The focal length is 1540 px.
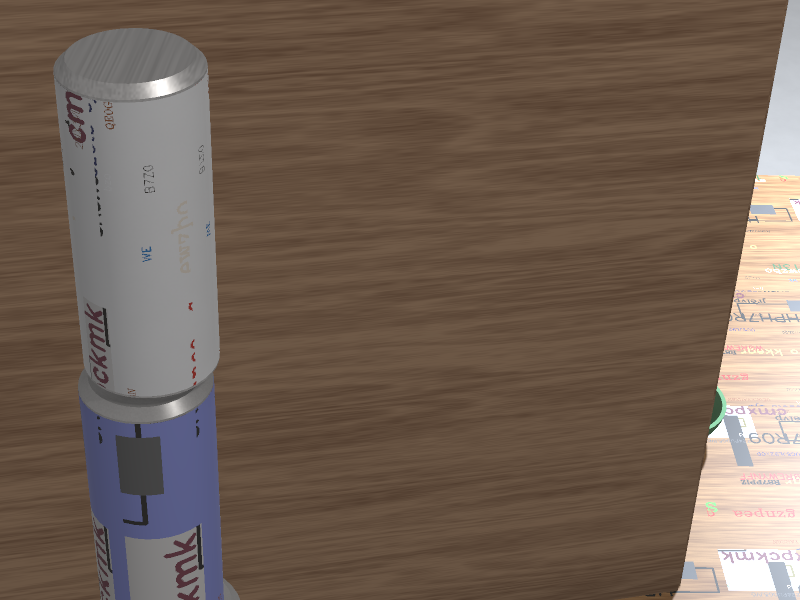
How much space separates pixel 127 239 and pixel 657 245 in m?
0.36

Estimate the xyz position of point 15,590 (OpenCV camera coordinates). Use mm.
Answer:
(-213, 161, 850)

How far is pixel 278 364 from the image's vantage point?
2.637 ft

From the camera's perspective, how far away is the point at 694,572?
3.238ft

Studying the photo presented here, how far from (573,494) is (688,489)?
0.07 metres

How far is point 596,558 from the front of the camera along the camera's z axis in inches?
37.00

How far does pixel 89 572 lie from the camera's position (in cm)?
85.5

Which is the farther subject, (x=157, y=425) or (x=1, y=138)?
(x=1, y=138)

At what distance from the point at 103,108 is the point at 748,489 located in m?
0.67

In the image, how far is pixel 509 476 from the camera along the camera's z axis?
88.5cm

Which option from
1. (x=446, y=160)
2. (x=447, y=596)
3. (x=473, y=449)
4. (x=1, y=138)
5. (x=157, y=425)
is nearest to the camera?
(x=157, y=425)

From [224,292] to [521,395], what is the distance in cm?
18.5

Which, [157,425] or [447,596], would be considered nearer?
[157,425]

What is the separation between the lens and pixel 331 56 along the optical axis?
2.335 ft

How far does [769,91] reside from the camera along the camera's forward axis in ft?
2.55

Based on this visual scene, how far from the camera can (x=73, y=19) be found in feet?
2.21

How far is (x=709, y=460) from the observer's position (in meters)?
1.08

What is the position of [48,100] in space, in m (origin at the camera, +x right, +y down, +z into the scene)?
(-0.158, -0.090, 0.693)

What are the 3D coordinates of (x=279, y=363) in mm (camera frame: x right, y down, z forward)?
(-63, 33, 804)

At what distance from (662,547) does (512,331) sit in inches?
8.19

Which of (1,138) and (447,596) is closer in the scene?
(1,138)

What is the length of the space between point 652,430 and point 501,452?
0.298ft

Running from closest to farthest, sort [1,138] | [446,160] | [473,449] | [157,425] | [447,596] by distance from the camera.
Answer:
[157,425] < [1,138] < [446,160] < [473,449] < [447,596]
